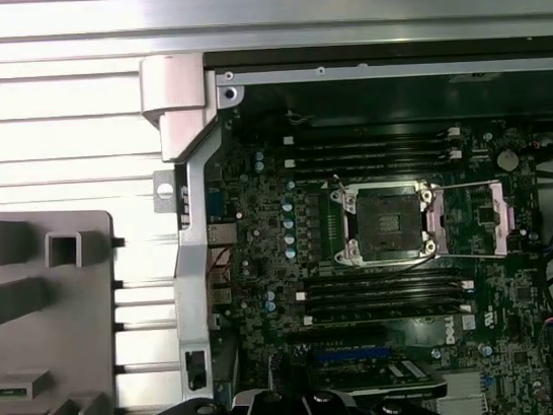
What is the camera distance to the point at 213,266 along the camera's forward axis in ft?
1.089

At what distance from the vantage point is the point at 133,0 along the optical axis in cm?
38.3

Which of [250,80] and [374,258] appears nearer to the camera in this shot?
[250,80]

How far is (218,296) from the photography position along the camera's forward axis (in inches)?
13.39

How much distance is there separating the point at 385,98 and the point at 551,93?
125mm

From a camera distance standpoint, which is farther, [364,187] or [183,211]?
[364,187]

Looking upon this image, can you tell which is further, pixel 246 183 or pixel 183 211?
pixel 246 183

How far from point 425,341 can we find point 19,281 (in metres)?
0.361

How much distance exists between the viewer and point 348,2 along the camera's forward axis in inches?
15.36

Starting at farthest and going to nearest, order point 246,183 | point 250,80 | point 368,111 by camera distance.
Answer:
point 246,183
point 368,111
point 250,80

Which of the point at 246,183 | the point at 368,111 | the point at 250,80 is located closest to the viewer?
the point at 250,80

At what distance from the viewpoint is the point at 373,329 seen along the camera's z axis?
0.362 metres

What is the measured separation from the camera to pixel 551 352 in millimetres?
372

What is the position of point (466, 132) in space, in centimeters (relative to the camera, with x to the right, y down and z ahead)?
(17.6, -6.9, 37.5)

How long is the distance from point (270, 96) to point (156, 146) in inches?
6.91

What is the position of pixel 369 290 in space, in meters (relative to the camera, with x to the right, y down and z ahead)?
(0.083, 0.075, 0.362)

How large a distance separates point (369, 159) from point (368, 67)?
0.156 metres

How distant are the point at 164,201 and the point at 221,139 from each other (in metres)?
0.170

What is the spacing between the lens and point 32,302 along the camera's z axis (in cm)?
34.8

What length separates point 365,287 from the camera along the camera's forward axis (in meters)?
0.362

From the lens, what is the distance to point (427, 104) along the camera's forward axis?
0.304 metres

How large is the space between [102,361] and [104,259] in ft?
0.311

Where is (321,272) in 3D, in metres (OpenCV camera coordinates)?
(0.040, 0.058, 0.362)
